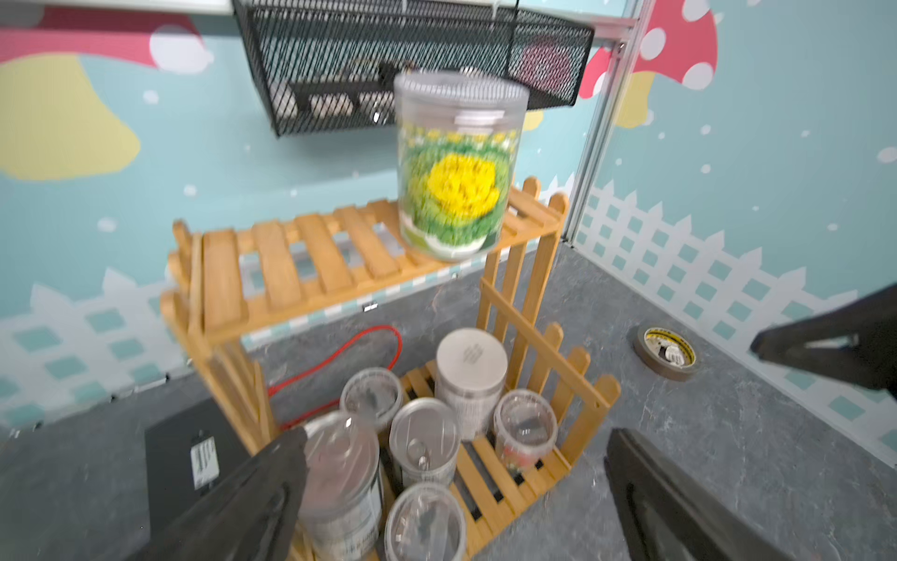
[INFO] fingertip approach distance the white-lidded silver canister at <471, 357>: 0.218 m
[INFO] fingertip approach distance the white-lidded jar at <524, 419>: 0.181 m
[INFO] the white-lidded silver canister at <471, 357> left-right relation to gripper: Right
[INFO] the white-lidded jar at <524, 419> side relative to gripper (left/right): Right
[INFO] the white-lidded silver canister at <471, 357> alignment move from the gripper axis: 0.022 m right; 0.157 m down
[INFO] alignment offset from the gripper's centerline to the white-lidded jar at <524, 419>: 0.081 m right; 0.209 m down
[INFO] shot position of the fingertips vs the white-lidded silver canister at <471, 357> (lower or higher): Lower
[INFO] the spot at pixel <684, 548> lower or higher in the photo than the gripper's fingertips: Lower
